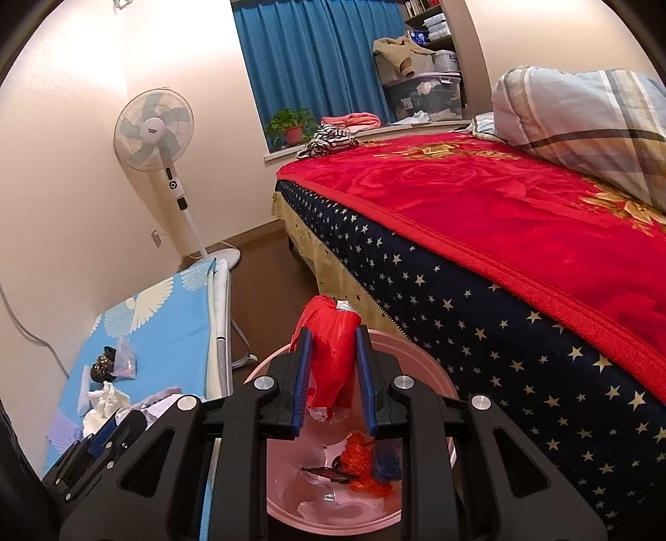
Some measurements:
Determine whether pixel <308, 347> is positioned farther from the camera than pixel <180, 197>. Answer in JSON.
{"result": false}

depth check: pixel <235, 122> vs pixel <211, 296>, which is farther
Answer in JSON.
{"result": "pixel <235, 122>"}

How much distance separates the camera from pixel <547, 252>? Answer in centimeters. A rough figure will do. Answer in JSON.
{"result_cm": 15}

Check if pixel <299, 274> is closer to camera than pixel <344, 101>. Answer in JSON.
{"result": true}

